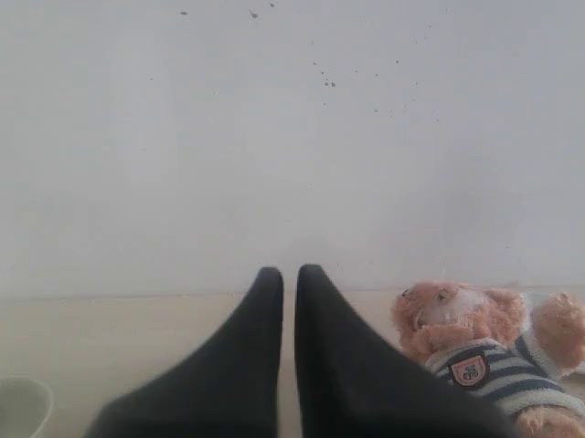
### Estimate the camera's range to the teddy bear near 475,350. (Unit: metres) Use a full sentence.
The estimated depth of the teddy bear near 475,350 from the camera is 0.392 metres.

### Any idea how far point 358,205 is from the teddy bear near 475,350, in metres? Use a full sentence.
The distance separating point 358,205 and the teddy bear near 475,350 is roughly 0.287 metres.

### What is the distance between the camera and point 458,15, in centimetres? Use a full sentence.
In this image, the depth of point 458,15 is roughly 55.0 centimetres.

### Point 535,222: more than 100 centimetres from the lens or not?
No.

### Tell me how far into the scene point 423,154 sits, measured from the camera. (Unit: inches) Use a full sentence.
The camera is separated from point 423,154 by 24.4 inches.

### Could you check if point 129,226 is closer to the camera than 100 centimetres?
Yes.

